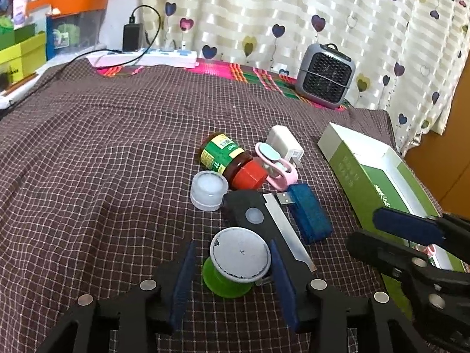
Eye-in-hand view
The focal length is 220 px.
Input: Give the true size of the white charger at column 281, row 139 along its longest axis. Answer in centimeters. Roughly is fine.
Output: 4 centimeters
